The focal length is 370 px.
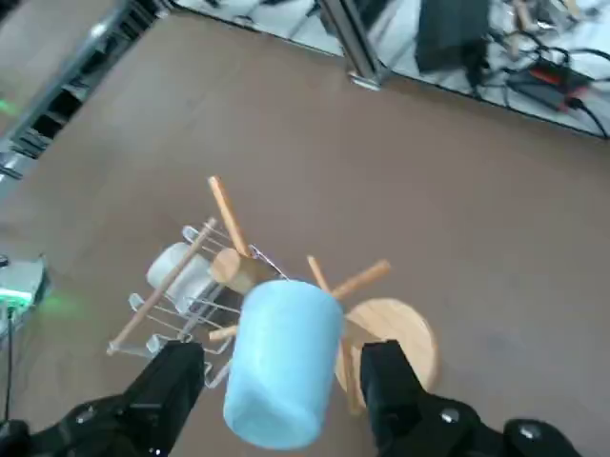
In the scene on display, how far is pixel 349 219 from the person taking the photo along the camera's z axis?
2.091 feet

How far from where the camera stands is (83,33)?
7.104 feet

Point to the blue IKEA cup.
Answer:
[282, 359]

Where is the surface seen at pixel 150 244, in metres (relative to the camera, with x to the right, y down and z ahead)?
(-0.382, 0.028, 0.889)

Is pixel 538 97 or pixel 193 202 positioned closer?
pixel 538 97

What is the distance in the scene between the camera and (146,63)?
1393mm

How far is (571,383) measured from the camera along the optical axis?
403mm

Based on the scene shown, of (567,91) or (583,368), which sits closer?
(583,368)

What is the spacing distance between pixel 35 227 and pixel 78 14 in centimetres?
178.3

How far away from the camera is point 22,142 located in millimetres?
2325

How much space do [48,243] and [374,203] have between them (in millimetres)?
1080

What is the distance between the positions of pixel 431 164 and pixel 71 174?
124.3 centimetres

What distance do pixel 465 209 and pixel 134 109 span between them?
1169 mm

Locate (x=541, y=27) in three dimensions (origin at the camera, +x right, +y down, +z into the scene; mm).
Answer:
(380, -334, 594)

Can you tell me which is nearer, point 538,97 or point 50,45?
point 538,97

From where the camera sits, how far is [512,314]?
0.458m

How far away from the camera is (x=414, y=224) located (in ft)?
1.887

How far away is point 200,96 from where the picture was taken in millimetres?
1075
